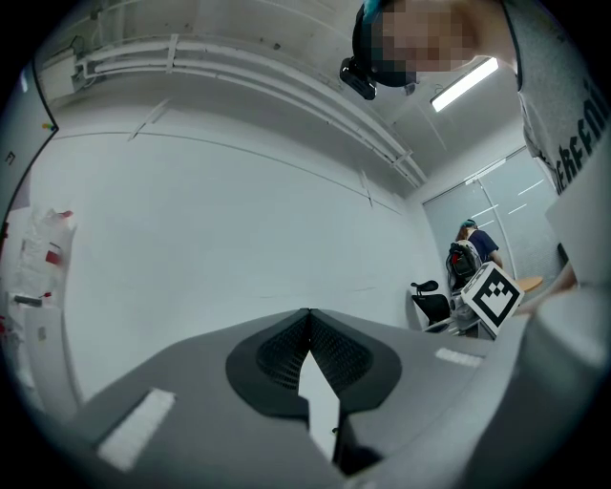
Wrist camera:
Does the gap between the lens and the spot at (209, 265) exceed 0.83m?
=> no
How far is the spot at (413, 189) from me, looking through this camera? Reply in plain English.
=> 2.24m from the camera.
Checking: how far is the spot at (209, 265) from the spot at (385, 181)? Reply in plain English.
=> My estimate is 2.66m.
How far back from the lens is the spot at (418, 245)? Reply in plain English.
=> 2.09m from the camera.
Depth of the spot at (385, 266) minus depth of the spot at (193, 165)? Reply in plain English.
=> My estimate is 0.65m.
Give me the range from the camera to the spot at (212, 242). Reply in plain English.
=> The spot at (212, 242) sits about 0.68m away.
